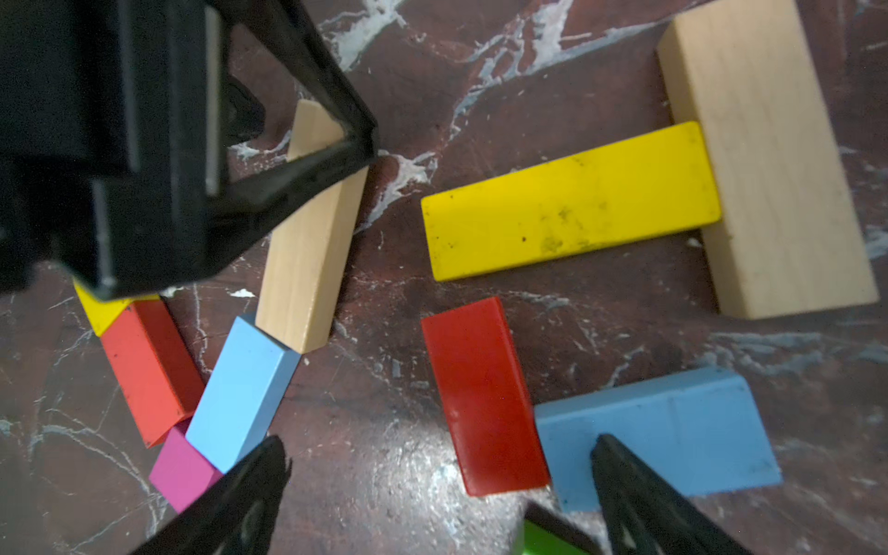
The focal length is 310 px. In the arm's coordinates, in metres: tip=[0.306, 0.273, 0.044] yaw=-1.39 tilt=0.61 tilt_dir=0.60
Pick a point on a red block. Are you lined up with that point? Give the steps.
Red block: pixel (485, 397)
Spot straight below the gripper: (451, 429)
Gap right in the picture ≈ 0.013 m
Gap up in the picture ≈ 0.011 m
Picture right, in the arm's axes = (cos(yaw), sin(yaw)) = (cos(-1.39), sin(-1.39)) = (0.180, -0.984)
Picture up, in the arm's axes = (-sin(yaw), cos(yaw)) = (0.984, 0.180)
Move = gap right * picture right + gap up * picture up = 0.013 * (0.180, -0.984) + 0.011 * (0.984, 0.180) = (0.013, -0.011) m
New position = tip + move = (0.306, 0.273) + (0.013, -0.011) = (0.319, 0.262) m
Distance to move = sqrt(0.013^2 + (-0.011)^2) = 0.017 m
Lined up (within 0.02 m)? 0.017 < 0.02, so yes
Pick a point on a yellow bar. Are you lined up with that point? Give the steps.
Yellow bar: pixel (627, 191)
Spot straight below the gripper: (451, 429)
Gap right in the picture ≈ 0.057 m
Gap up in the picture ≈ 0.075 m
Picture right, in the arm's axes = (cos(yaw), sin(yaw)) = (cos(-1.39), sin(-1.39)) = (0.180, -0.984)
Picture up, in the arm's axes = (-sin(yaw), cos(yaw)) = (0.984, 0.180)
Move = gap right * picture right + gap up * picture up = 0.057 * (0.180, -0.984) + 0.075 * (0.984, 0.180) = (0.084, -0.043) m
New position = tip + move = (0.306, 0.273) + (0.084, -0.043) = (0.390, 0.230) m
Distance to move = sqrt(0.084^2 + (-0.043)^2) = 0.094 m
Lined up (within 0.02 m)? 0.094 >= 0.02, so no
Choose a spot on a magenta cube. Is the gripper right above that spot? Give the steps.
Magenta cube: pixel (183, 477)
Spot straight below the gripper: (451, 429)
Gap right in the picture ≈ -0.124 m
Gap up in the picture ≈ -0.034 m
Picture right, in the arm's axes = (cos(yaw), sin(yaw)) = (cos(-1.39), sin(-1.39)) = (0.180, -0.984)
Picture up, in the arm's axes = (-sin(yaw), cos(yaw)) = (0.984, 0.180)
Move = gap right * picture right + gap up * picture up = -0.124 * (0.180, -0.984) + (-0.034) * (0.984, 0.180) = (-0.056, 0.116) m
New position = tip + move = (0.306, 0.273) + (-0.056, 0.116) = (0.250, 0.389) m
Distance to move = sqrt((-0.056)^2 + 0.116^2) = 0.129 m
Lined up (within 0.02 m)? 0.129 >= 0.02, so no
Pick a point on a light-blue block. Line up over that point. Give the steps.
Light-blue block: pixel (254, 371)
Spot straight below the gripper: (451, 429)
Gap right in the picture ≈ -0.086 m
Gap up in the picture ≈ 0.014 m
Picture right, in the arm's axes = (cos(yaw), sin(yaw)) = (cos(-1.39), sin(-1.39)) = (0.180, -0.984)
Picture up, in the arm's axes = (-sin(yaw), cos(yaw)) = (0.984, 0.180)
Move = gap right * picture right + gap up * picture up = -0.086 * (0.180, -0.984) + 0.014 * (0.984, 0.180) = (-0.002, 0.087) m
New position = tip + move = (0.306, 0.273) + (-0.002, 0.087) = (0.304, 0.360) m
Distance to move = sqrt((-0.002)^2 + 0.087^2) = 0.087 m
Lined up before moving (within 0.02 m)? 0.087 >= 0.02, so no
